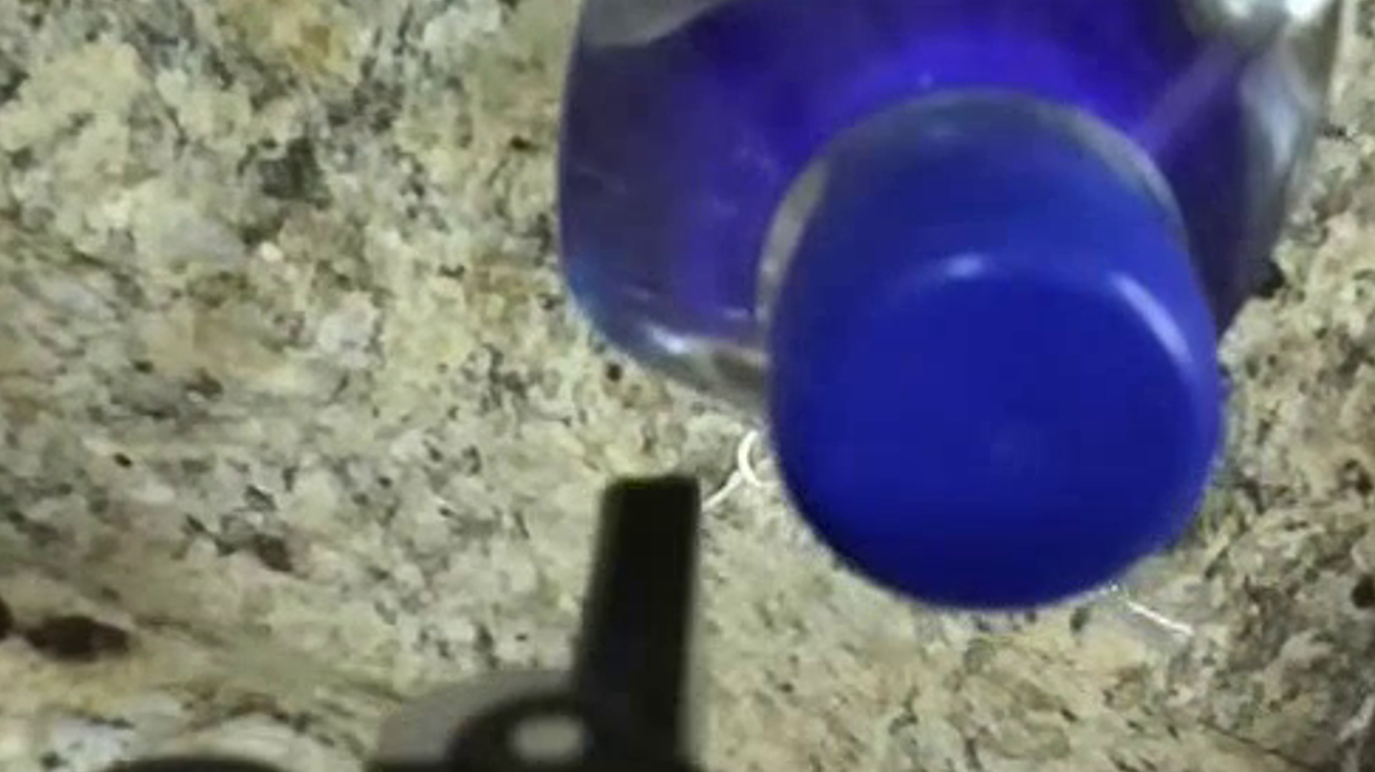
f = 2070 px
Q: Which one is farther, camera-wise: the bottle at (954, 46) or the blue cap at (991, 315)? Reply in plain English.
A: Between the bottle at (954, 46) and the blue cap at (991, 315), the object deeper in the scene is the bottle.
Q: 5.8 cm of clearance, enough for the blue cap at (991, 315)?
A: Yes.
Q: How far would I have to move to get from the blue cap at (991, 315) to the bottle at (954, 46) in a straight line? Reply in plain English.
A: The segment joining the blue cap at (991, 315) and the bottle at (954, 46) has a length of 32 mm.
